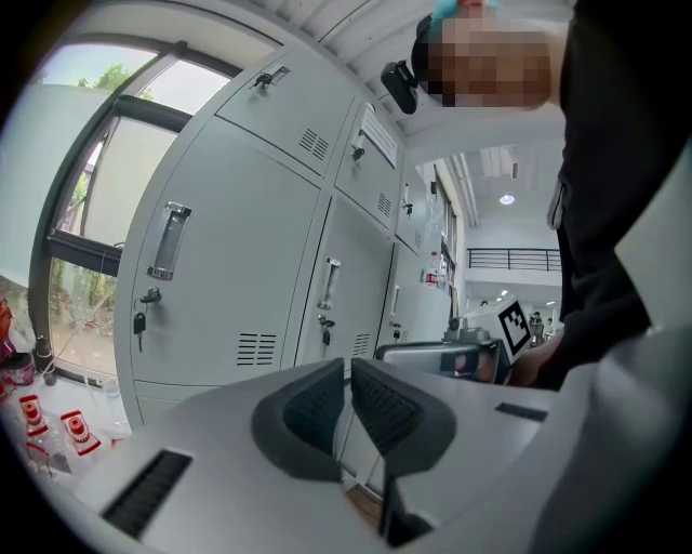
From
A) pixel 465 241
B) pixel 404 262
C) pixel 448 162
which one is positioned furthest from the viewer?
pixel 465 241

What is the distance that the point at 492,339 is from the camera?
138mm

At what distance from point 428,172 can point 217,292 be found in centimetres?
316.9

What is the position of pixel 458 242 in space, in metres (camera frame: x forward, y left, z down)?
(5.214, -4.105, -1.280)

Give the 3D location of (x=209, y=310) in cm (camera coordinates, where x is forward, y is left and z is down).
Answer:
(20.7, 21.3, 5.0)

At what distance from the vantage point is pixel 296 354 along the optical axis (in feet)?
1.040

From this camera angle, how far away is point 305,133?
0.977ft

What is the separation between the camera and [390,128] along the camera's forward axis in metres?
1.274

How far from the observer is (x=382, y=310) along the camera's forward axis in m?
0.529

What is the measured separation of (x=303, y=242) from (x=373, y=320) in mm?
320

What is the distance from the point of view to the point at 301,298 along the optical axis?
322mm

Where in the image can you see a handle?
[169,240]

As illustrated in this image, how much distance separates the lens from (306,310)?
32.8 cm

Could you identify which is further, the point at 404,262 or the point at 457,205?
the point at 457,205

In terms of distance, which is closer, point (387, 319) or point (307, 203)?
point (307, 203)

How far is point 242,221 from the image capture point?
23.6 cm

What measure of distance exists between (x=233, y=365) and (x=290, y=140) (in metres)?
0.453

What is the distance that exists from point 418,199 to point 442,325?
0.794 m
